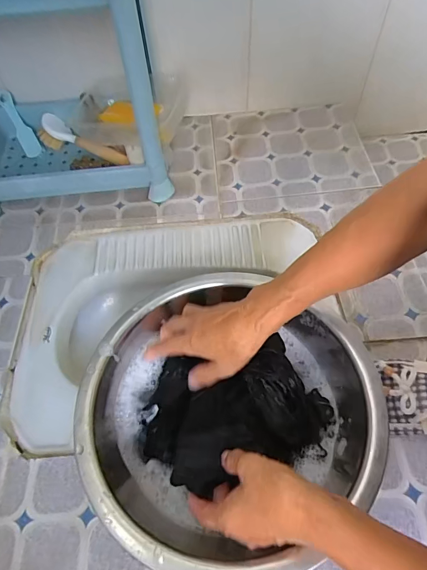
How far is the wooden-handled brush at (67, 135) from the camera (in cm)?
75.6
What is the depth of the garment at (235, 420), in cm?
43.6
